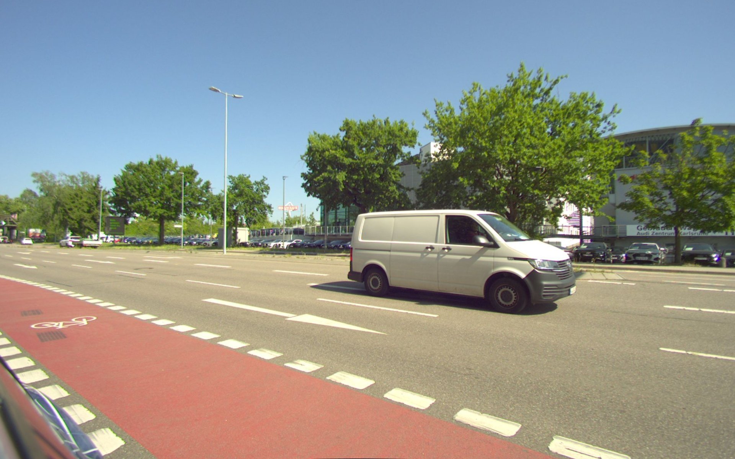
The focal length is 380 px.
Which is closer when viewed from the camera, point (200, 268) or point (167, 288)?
point (167, 288)

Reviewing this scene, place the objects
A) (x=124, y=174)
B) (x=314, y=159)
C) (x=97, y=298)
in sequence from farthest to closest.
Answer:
(x=124, y=174) > (x=314, y=159) > (x=97, y=298)

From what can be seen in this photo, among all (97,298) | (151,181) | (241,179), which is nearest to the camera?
(97,298)

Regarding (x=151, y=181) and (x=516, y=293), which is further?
(x=151, y=181)

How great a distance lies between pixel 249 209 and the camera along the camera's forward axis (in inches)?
1771

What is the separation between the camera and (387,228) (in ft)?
28.2

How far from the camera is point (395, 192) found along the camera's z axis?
2987 cm

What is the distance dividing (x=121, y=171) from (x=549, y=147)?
6054 centimetres

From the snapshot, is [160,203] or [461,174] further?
[160,203]

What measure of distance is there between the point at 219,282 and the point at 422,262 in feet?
23.9

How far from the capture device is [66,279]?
45.3ft

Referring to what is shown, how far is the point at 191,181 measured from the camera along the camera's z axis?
58.1m

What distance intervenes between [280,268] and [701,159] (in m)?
20.5

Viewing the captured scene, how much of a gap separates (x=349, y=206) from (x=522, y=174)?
554 inches

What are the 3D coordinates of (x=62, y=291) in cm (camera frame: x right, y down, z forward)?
(-832, 170, 1062)

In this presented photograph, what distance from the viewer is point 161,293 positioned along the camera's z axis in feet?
32.3

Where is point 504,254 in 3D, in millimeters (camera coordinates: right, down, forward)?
(2609, 476, 6970)

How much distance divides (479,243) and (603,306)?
2.84 meters

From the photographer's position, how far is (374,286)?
28.6ft

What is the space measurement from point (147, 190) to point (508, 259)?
5796cm

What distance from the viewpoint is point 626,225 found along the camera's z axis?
36810mm

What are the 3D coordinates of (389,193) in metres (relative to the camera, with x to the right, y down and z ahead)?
(2.43, -2.92, 32.89)

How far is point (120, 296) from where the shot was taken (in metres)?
9.57
